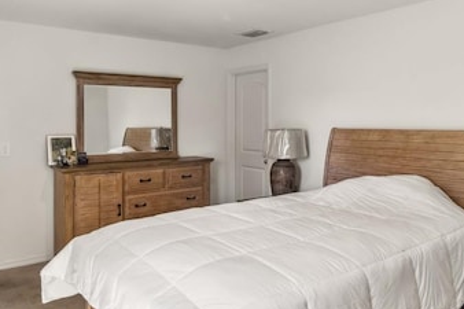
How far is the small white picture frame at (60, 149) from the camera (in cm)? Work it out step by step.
Edge pixels: (60, 135), (60, 165)
Physical size ≈ 29.9 cm
Size in the image = 165 - 135 = 30 px
Focal length ≈ 420 px
Distance from the camera = focal length · physical size / size in the image = 420 · 29.9 / 30 = 418.6 cm
